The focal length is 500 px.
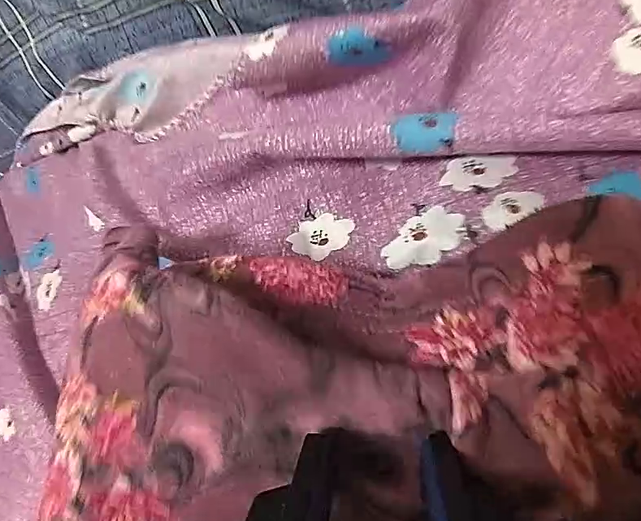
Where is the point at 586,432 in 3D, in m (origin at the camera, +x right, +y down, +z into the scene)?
(0.054, 0.034, 0.087)

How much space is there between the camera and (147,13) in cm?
25.1

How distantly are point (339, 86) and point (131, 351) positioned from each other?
120 mm

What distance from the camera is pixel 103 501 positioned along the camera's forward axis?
0.11 m

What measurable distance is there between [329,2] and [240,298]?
18.3 centimetres

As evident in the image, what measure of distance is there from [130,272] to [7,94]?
28.0 cm

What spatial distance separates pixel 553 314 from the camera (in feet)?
0.31

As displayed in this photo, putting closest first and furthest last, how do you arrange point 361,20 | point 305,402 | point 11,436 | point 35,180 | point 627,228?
point 627,228 < point 305,402 < point 361,20 < point 11,436 < point 35,180

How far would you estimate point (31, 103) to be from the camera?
0.31 metres

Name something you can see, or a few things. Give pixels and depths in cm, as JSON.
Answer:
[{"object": "blurred garment", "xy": [569, 349], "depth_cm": 9.1}, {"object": "purple cloth", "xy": [527, 88], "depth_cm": 15.2}]

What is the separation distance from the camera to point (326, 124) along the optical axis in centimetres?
18.5

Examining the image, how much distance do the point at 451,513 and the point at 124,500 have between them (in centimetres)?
8.4

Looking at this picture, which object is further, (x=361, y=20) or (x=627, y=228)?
(x=361, y=20)

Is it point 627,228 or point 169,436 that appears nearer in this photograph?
point 627,228

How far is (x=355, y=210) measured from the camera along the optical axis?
0.571 feet

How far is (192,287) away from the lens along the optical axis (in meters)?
0.13

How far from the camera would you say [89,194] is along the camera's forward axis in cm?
25.6

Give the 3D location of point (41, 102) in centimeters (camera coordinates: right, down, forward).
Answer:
(-20.4, -11.9, 31.0)
